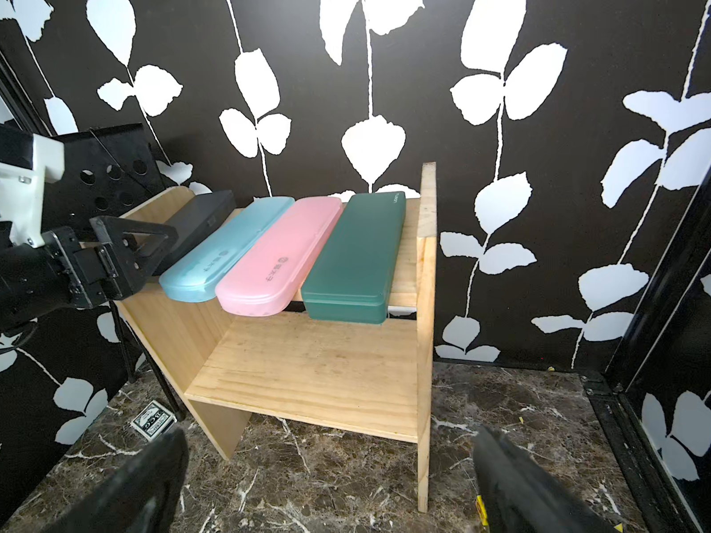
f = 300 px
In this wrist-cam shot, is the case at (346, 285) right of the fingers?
Yes.
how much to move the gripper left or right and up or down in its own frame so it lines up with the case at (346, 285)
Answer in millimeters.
Aligning the claw with the case at (346, 285) in the gripper's frame takes 15 millimeters right and 27 millimeters down.
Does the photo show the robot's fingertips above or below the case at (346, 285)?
In the photo, the robot's fingertips are below the case at (346, 285).
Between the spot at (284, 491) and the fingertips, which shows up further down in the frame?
In the frame, the spot at (284, 491) appears further down.
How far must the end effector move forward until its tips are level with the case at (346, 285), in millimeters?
Along where the gripper points, the separation between its tips and the case at (346, 285) is 148 millimeters.
